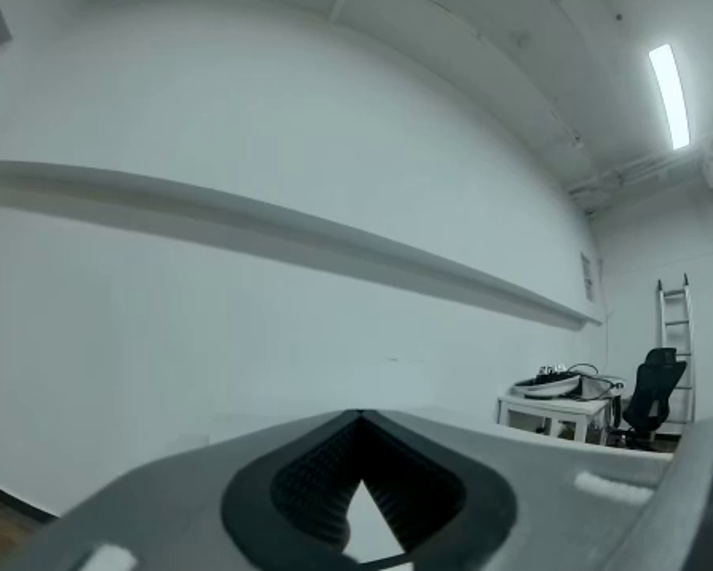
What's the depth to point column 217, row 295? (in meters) 0.755 metres
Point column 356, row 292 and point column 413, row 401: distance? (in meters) 0.562 metres
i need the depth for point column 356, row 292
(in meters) 0.984 metres
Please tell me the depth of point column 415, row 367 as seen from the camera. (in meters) 1.047 metres
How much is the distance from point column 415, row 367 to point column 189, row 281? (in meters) 0.980 metres
